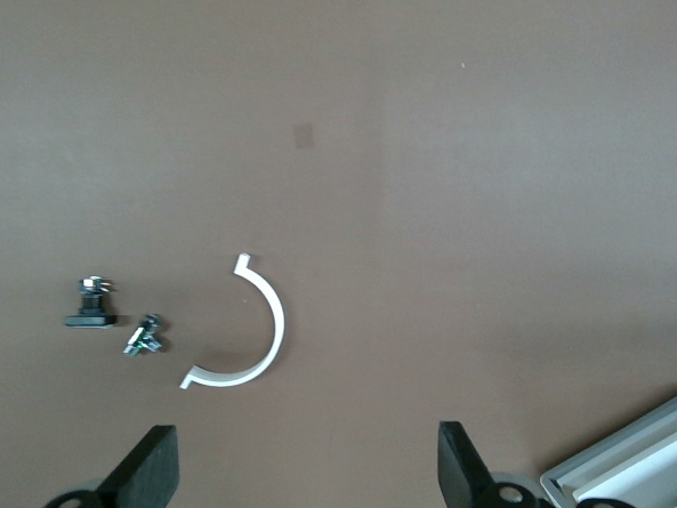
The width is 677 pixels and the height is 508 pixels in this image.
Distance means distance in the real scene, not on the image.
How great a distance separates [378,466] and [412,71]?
20.63 inches

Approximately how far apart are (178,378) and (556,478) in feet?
1.736

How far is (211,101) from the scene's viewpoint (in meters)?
0.548

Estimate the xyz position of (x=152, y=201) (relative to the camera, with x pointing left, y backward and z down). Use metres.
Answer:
(0.235, -0.560, -0.066)

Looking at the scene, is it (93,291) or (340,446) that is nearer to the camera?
(93,291)

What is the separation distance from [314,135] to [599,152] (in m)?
0.363

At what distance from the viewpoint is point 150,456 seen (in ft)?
0.416

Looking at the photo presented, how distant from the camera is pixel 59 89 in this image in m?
0.544

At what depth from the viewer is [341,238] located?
0.569 m

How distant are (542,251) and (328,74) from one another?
35.5cm

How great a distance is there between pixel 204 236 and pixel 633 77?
57.4 centimetres

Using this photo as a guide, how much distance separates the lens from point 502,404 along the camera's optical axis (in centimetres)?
59.8

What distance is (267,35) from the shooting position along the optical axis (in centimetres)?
54.1

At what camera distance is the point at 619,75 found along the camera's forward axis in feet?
1.815

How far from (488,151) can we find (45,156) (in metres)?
0.556

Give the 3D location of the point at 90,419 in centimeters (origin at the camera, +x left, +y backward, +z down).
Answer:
(33.6, -58.8, 22.5)

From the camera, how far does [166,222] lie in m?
0.563

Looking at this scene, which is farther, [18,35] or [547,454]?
[547,454]

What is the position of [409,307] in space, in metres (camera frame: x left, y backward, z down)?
(-0.093, -0.581, 0.071)

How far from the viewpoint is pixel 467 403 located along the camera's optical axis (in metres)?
0.597

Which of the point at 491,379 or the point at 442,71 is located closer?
the point at 442,71
